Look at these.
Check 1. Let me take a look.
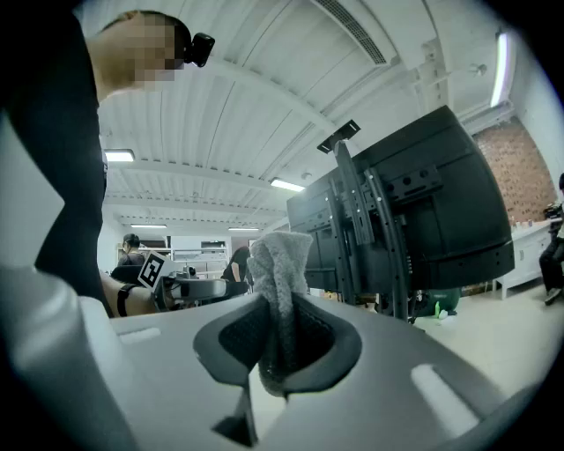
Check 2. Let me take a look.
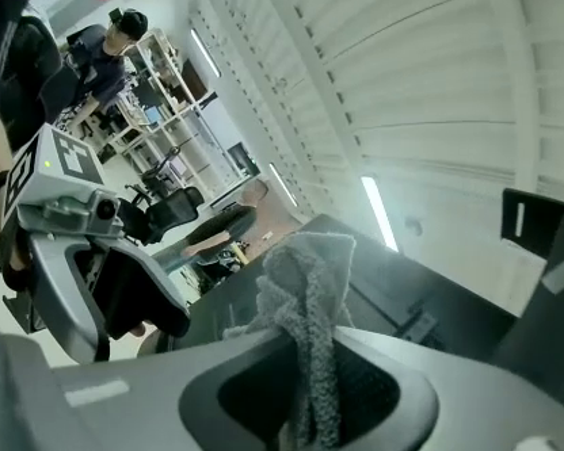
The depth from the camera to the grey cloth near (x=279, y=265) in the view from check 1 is 0.10 m.
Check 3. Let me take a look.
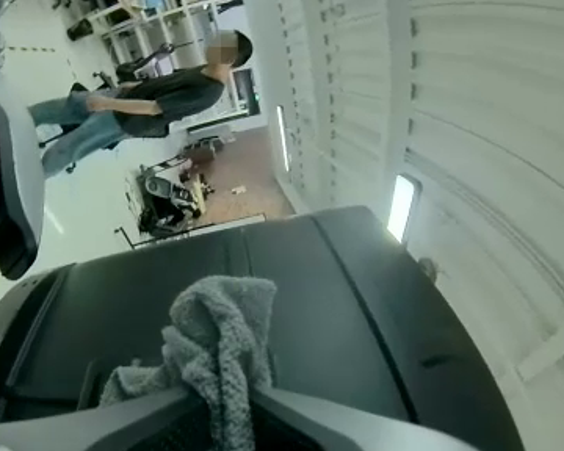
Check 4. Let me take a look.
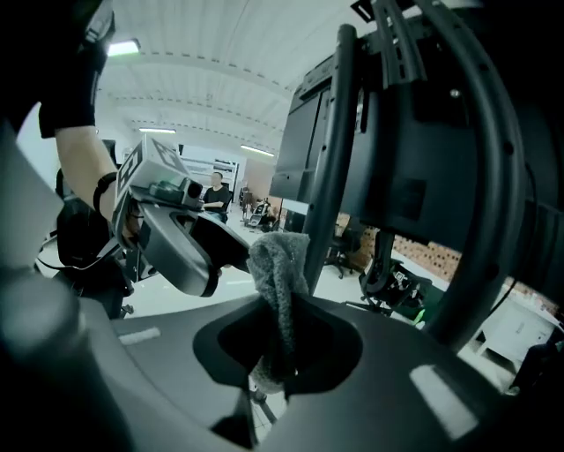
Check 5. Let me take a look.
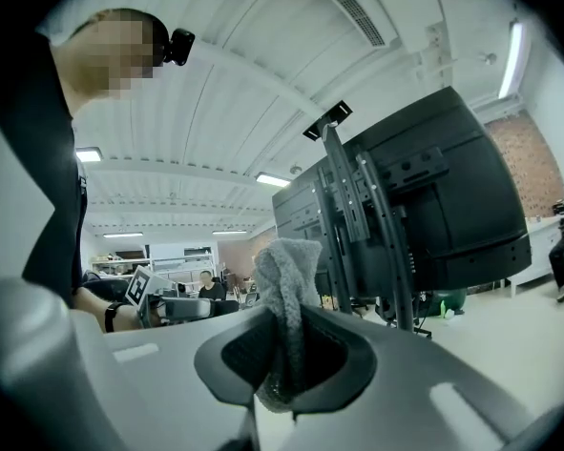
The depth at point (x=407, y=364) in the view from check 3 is 0.19 m.
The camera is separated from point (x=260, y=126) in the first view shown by 1.54 m.
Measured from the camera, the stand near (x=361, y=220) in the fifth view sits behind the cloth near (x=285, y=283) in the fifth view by 0.36 m.
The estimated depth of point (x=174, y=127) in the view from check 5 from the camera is 1.37 m.
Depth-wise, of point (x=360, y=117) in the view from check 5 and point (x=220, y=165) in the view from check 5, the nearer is point (x=360, y=117) in the view from check 5.
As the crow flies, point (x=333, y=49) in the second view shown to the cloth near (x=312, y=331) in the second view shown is 2.22 m.
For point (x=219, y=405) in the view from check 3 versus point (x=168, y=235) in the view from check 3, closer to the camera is point (x=219, y=405) in the view from check 3.
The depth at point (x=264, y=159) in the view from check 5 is 2.37 m.
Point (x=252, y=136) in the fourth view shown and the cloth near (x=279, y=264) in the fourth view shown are 4.93 m apart.
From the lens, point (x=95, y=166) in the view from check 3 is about 2.13 m away.
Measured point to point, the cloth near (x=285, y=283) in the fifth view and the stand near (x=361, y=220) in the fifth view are 0.45 m apart.
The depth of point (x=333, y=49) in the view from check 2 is 1.49 m.
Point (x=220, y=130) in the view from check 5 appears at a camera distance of 1.63 m.
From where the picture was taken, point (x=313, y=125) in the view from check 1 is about 1.58 m away.
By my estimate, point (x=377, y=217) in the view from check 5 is 0.38 m from the camera.
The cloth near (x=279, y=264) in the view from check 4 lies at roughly 0.10 m from the camera.
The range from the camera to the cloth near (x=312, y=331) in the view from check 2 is 0.09 m.
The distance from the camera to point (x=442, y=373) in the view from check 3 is 0.18 m.
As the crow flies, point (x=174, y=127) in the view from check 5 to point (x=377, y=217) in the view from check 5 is 2.23 m.
